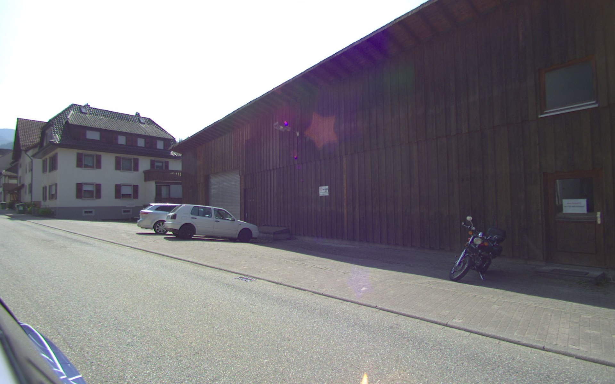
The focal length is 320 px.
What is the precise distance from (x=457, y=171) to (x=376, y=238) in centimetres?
365

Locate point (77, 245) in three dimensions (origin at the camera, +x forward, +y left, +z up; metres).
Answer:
(10.92, 7.69, -1.82)

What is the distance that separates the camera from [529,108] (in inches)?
300

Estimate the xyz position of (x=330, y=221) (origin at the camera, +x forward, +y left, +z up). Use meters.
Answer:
(13.24, -1.15, -1.25)

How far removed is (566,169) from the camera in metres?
7.25

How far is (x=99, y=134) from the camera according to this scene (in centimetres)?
3355

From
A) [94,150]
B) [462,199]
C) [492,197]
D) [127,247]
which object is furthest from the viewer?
[94,150]

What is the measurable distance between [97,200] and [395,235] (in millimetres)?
32890

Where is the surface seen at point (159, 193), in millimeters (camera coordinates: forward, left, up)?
(42023, 18751, -325)

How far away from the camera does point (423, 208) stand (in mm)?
9932

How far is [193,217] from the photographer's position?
42.2ft

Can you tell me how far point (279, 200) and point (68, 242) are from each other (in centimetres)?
888

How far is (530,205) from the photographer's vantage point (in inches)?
302

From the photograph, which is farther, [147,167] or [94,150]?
[147,167]

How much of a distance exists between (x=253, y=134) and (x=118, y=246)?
9.68 m

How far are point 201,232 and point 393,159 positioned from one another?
7916 millimetres

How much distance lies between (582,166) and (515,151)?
1329 millimetres

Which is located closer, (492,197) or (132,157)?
(492,197)

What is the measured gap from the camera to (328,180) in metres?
13.4

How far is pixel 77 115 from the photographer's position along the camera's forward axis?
114 feet

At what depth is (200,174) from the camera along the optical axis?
84.5 ft

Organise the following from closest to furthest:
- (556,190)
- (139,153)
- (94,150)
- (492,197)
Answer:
1. (556,190)
2. (492,197)
3. (94,150)
4. (139,153)
